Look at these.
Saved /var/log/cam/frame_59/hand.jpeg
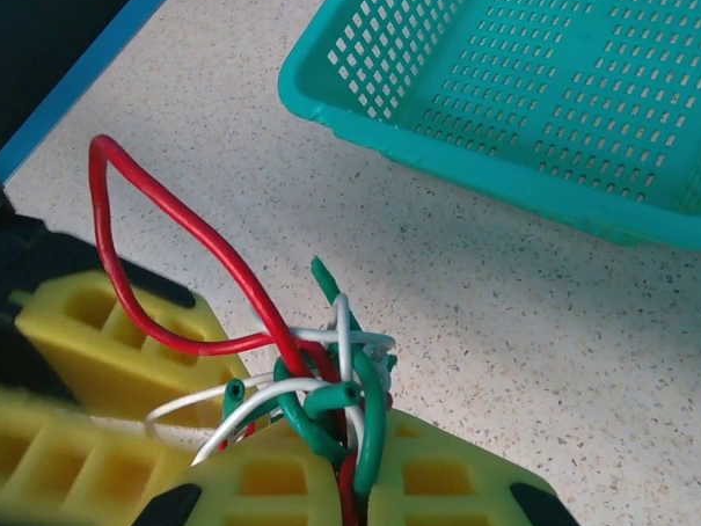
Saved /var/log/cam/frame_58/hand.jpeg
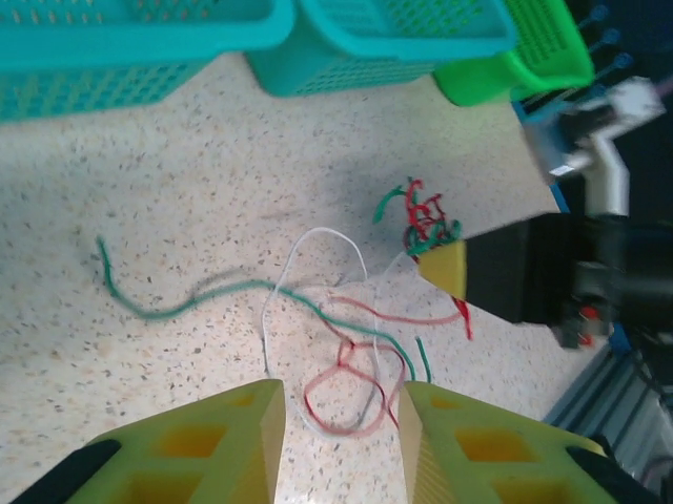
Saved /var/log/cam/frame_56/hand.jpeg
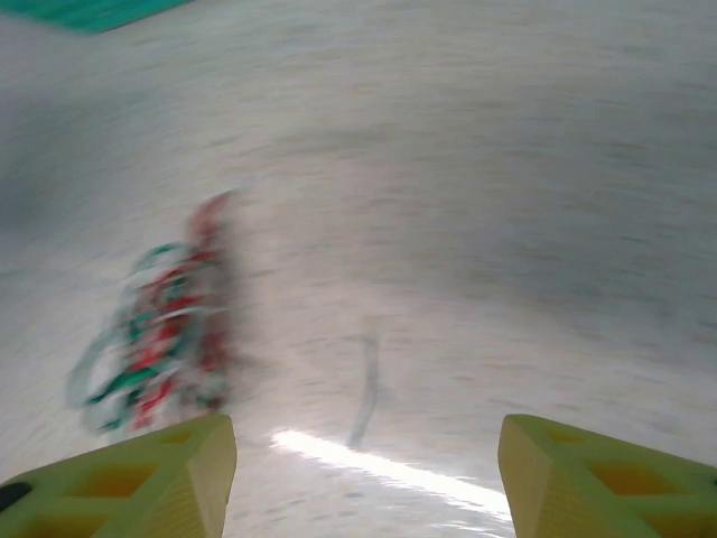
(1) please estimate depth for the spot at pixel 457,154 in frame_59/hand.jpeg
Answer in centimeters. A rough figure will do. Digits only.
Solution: 22
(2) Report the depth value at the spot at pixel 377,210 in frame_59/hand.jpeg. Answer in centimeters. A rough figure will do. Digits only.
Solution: 35
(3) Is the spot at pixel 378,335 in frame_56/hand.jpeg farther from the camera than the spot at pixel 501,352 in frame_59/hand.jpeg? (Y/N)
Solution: N
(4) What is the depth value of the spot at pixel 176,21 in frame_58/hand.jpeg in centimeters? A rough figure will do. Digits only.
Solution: 25
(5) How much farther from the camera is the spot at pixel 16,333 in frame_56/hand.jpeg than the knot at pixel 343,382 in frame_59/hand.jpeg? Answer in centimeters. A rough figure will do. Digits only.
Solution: 22
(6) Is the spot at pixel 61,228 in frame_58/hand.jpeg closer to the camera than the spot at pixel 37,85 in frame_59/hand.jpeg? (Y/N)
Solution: Y
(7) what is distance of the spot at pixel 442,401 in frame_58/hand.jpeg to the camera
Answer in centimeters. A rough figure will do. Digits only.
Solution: 8
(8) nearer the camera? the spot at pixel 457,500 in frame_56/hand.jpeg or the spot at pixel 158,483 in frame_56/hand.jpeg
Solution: spot at pixel 158,483 in frame_56/hand.jpeg
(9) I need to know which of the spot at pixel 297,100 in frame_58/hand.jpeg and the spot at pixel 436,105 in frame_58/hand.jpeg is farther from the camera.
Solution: spot at pixel 436,105 in frame_58/hand.jpeg
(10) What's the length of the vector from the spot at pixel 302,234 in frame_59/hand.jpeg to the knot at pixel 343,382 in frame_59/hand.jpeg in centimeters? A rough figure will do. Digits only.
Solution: 30
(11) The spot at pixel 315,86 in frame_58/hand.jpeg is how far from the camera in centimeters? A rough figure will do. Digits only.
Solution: 32
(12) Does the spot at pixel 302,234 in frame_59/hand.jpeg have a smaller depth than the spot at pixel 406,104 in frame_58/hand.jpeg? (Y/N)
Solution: Y
